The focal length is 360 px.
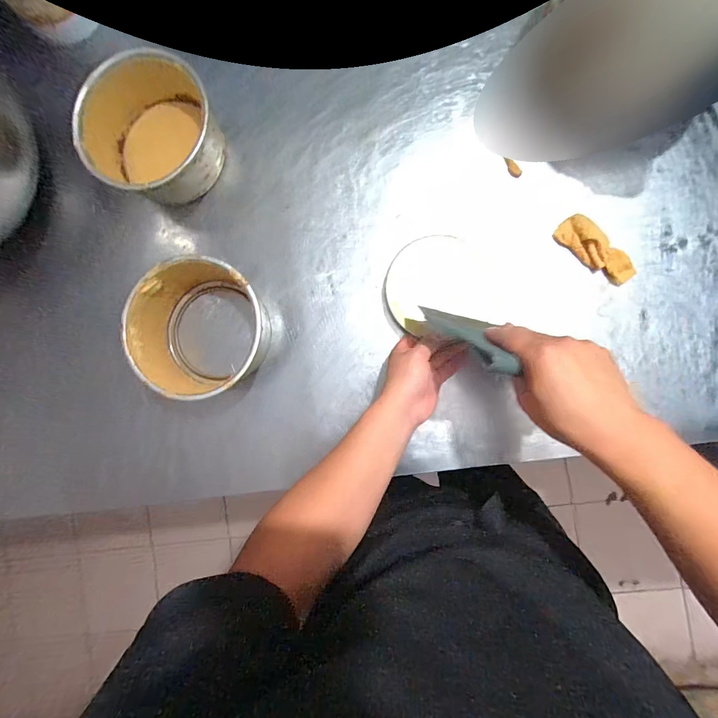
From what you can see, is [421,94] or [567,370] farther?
[421,94]

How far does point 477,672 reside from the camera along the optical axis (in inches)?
11.54

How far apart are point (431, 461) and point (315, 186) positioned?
0.385 meters

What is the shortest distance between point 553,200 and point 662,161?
0.441 feet

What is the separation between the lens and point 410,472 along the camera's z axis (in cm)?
43.8

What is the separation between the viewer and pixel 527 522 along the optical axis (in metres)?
0.373

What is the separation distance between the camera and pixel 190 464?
1.512 feet

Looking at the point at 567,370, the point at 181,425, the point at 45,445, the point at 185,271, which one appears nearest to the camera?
the point at 567,370

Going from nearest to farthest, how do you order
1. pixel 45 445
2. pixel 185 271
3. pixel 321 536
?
pixel 321 536
pixel 185 271
pixel 45 445

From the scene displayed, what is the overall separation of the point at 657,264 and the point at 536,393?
0.305 metres

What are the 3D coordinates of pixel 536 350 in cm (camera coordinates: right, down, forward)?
(14.1, -0.7, 28.2)

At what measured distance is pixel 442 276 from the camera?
44.4cm

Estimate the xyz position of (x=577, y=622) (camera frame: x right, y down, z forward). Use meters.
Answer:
(0.186, 0.224, 0.301)

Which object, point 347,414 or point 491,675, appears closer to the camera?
point 491,675

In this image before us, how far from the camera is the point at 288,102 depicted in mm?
469

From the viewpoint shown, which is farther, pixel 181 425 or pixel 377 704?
pixel 181 425

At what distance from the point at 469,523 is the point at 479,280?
0.283 m

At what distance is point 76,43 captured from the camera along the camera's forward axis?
47.7 centimetres

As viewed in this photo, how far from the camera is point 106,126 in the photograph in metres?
0.452

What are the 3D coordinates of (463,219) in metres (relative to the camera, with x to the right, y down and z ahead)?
(0.131, -0.175, 0.446)

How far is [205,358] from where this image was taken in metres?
0.479

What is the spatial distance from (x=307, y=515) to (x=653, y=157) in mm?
567

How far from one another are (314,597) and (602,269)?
18.47 inches
